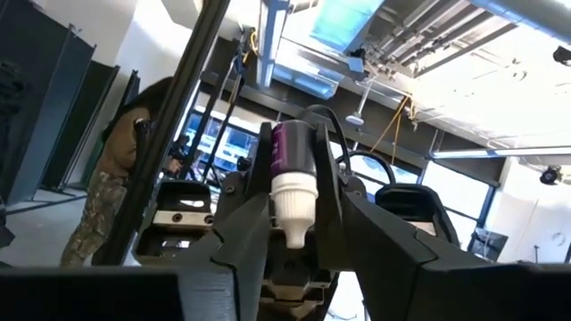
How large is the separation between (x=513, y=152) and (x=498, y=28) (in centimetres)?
176.6

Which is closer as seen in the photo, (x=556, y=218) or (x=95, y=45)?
(x=95, y=45)

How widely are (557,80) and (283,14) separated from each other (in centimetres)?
283.9

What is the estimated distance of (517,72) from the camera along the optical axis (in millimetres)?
3016

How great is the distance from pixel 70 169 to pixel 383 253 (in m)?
4.099

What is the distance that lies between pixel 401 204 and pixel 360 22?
3.058 meters

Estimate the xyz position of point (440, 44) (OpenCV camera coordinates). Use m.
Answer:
(1.681, -1.233, 3.097)

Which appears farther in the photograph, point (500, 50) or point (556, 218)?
point (556, 218)

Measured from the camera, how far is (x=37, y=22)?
2427 mm

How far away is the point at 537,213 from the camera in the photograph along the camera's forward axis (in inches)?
153.68

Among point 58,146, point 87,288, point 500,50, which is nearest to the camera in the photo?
point 87,288

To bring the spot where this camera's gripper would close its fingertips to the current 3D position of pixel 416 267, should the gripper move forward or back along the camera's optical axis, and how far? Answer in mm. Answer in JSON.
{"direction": "back", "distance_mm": 50}

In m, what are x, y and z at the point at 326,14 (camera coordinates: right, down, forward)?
(0.427, -1.459, 2.927)

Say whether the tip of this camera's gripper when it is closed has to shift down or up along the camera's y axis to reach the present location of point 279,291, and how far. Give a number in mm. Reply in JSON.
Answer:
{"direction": "down", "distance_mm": 66}

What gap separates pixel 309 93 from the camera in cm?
451.4

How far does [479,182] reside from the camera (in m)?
4.300

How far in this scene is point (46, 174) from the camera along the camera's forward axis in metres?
3.137

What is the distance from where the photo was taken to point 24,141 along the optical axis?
245.3 centimetres

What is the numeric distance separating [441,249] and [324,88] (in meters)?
4.525

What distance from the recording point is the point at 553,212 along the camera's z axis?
386.5 cm

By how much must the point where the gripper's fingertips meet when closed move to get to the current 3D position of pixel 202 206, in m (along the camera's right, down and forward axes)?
(-0.065, 0.014, 0.088)

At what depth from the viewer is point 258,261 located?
8.7 cm

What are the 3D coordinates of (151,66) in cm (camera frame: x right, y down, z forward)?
(-173.2, -120.6, 377.2)

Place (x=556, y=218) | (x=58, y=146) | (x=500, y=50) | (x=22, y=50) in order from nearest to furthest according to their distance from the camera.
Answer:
(x=22, y=50)
(x=500, y=50)
(x=58, y=146)
(x=556, y=218)

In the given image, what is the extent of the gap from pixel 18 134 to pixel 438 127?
4976 mm

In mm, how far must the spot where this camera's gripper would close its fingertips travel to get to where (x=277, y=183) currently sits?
16

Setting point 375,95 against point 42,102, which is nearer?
point 42,102
